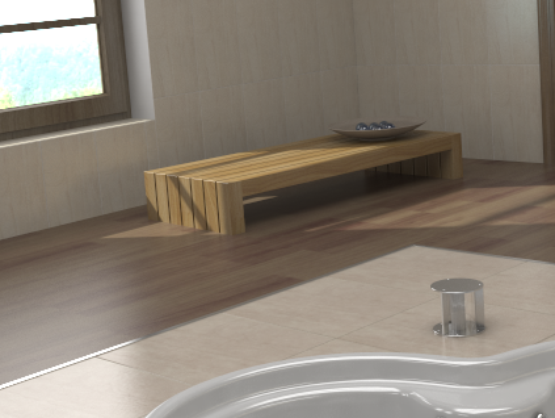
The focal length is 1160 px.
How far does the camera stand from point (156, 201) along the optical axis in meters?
5.21

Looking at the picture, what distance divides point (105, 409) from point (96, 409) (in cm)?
2

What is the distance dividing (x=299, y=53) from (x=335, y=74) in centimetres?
31

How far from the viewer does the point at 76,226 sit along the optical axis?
5242mm

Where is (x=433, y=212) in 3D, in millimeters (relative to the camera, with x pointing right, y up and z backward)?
(664, -13, -4972)

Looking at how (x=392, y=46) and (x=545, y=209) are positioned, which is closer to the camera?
(x=545, y=209)

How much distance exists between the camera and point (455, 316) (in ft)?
10.9

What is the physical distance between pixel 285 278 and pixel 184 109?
1.91 meters

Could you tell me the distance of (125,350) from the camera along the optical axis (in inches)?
134

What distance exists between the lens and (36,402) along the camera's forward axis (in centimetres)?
303

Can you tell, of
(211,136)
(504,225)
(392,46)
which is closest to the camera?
(504,225)

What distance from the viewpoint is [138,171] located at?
5602 mm

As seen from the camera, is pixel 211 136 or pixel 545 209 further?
pixel 211 136

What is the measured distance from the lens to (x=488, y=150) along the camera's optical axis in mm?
6147

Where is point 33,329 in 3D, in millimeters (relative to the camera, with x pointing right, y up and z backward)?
(-774, -380, -3692)

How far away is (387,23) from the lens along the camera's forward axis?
21.2 ft

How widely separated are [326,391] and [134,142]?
271cm

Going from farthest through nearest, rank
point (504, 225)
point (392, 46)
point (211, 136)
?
point (392, 46) → point (211, 136) → point (504, 225)

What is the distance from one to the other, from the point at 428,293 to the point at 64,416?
134 centimetres

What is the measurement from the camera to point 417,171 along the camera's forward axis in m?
5.86

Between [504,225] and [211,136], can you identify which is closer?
[504,225]

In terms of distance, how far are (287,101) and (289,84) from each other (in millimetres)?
93

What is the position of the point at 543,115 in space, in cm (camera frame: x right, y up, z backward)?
(133, 47, -585)
